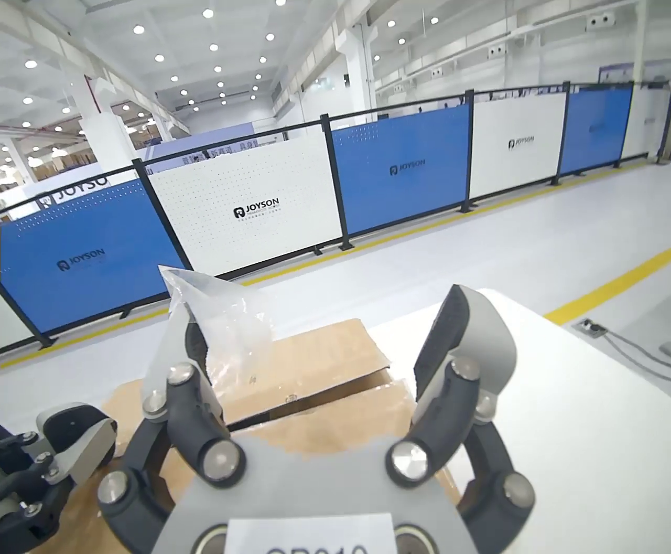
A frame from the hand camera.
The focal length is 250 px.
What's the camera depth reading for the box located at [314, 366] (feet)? 0.8 feet.
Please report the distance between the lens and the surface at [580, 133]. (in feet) 8.8 feet.
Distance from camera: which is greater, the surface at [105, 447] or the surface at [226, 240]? The surface at [226, 240].
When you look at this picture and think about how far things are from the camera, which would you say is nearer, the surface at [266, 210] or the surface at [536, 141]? The surface at [266, 210].
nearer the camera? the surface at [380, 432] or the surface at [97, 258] The surface at [380, 432].
